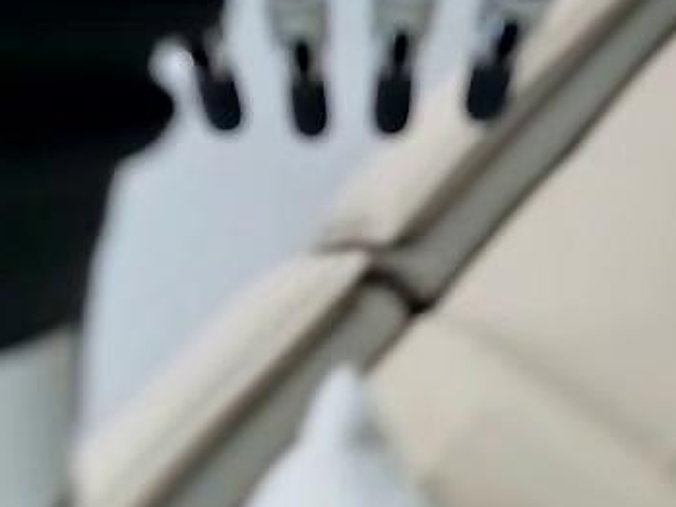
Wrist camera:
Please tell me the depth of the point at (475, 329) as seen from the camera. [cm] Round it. approx. 46 centimeters
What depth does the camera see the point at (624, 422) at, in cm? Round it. approx. 39 centimeters
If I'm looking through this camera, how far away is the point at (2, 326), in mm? approx. 133 millimeters
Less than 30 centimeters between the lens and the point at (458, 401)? no
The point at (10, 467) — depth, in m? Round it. approx. 0.16 meters
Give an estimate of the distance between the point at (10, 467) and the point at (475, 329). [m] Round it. approx. 0.36 meters
